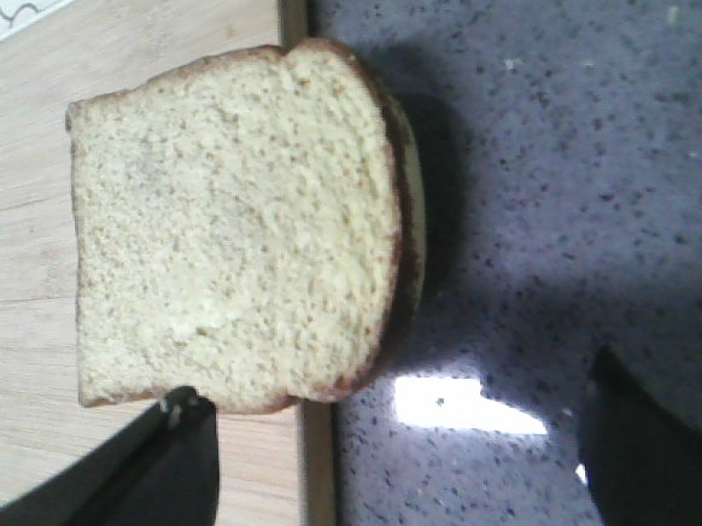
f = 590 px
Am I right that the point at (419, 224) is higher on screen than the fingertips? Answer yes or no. Yes
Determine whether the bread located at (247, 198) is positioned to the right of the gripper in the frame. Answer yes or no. No
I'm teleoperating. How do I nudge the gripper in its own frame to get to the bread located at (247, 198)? Left: 1.8 in; up: 1.0 in; forward: 3.2 in
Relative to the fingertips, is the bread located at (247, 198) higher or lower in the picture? Higher
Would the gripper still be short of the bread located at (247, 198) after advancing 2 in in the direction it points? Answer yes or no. Yes
